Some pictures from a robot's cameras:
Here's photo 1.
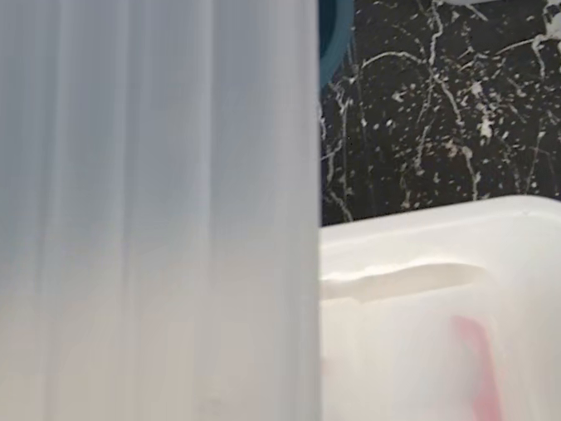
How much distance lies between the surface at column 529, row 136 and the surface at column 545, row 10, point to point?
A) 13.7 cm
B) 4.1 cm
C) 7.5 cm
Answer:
C) 7.5 cm
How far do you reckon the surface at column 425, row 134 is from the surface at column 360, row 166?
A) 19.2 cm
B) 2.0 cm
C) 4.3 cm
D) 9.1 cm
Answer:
C) 4.3 cm
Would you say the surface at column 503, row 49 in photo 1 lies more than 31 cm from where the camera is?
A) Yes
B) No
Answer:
A) Yes
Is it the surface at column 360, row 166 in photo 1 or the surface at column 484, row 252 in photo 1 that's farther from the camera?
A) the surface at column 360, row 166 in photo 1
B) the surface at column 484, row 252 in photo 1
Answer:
A) the surface at column 360, row 166 in photo 1
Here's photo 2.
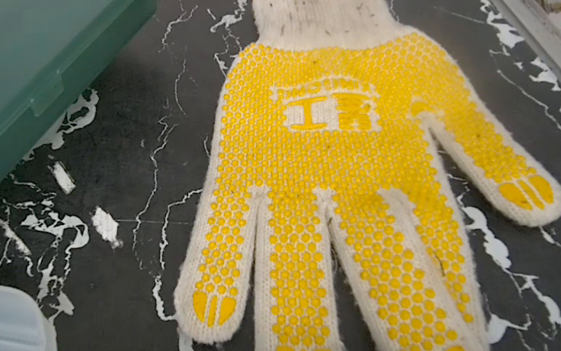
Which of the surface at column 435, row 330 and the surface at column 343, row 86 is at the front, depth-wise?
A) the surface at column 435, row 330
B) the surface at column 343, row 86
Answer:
A) the surface at column 435, row 330
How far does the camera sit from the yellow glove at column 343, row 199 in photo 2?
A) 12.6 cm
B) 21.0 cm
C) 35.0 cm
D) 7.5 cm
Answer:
B) 21.0 cm
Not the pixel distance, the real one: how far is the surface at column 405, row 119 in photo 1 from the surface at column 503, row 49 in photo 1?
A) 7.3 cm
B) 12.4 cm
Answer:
A) 7.3 cm
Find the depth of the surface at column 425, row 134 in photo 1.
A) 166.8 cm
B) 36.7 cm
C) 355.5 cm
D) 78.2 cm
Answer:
B) 36.7 cm
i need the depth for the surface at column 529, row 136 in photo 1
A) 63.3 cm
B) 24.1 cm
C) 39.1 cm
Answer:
C) 39.1 cm
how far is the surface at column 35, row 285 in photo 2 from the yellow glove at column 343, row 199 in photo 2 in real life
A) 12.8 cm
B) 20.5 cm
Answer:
A) 12.8 cm
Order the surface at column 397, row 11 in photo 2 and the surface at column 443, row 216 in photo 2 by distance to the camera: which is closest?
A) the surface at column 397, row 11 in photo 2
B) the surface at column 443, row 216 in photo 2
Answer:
B) the surface at column 443, row 216 in photo 2
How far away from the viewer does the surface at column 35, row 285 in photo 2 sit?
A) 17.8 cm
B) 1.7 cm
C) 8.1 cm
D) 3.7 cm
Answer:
A) 17.8 cm
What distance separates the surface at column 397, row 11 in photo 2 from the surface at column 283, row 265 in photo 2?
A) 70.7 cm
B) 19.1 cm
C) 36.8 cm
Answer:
B) 19.1 cm
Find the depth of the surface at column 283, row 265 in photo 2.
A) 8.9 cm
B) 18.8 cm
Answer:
B) 18.8 cm
